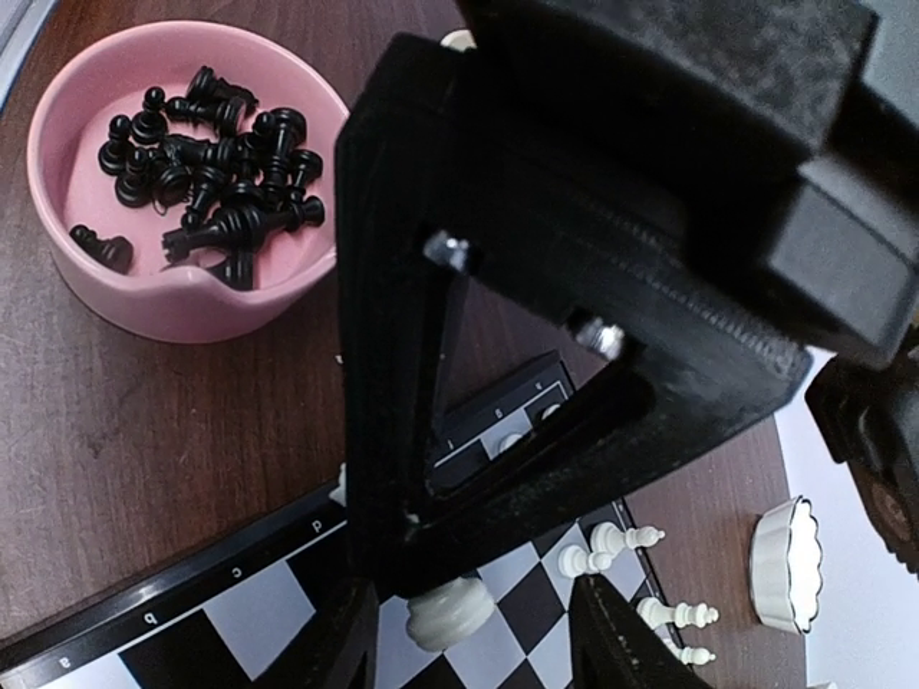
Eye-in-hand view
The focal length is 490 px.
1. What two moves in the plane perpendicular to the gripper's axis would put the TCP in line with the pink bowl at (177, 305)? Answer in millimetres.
80 mm left; 50 mm up
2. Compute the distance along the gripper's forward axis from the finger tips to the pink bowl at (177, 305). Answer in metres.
0.047 m
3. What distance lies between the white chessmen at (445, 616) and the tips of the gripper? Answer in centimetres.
1.3 cm
